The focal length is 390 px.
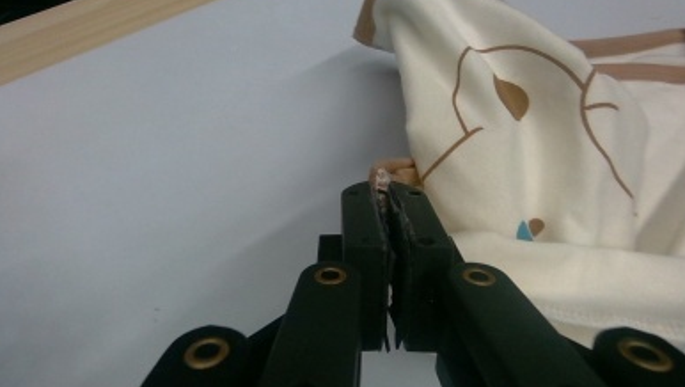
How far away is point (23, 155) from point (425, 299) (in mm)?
229

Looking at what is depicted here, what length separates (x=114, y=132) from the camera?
0.696 ft

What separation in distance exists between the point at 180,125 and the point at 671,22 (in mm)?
320

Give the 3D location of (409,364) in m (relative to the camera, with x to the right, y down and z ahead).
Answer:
(0.027, 0.068, 0.153)

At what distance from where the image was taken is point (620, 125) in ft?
0.577

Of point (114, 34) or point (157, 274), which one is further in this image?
point (114, 34)

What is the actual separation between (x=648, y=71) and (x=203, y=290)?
0.907 feet

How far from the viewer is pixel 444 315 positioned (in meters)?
0.074

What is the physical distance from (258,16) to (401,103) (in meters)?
0.119

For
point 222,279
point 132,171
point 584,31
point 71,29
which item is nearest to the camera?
point 222,279

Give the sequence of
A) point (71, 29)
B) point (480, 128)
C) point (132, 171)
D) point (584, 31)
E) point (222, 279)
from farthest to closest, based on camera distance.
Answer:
1. point (71, 29)
2. point (584, 31)
3. point (132, 171)
4. point (222, 279)
5. point (480, 128)

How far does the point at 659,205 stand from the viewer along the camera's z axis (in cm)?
18.7

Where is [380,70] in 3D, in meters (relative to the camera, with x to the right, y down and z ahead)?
(0.023, -0.075, 0.232)

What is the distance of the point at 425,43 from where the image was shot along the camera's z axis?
0.160 meters

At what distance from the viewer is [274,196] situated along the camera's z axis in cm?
19.1

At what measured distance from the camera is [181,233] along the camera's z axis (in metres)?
0.182

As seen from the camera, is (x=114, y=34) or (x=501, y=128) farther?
(x=114, y=34)

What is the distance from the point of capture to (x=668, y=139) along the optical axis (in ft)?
0.667

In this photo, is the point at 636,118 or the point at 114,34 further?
the point at 114,34

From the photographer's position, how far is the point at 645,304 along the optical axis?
0.457 ft

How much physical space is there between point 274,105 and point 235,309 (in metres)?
0.114

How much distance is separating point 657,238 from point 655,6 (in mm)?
181

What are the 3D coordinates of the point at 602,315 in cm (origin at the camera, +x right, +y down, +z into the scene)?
(9.2, 4.3, 13.4)
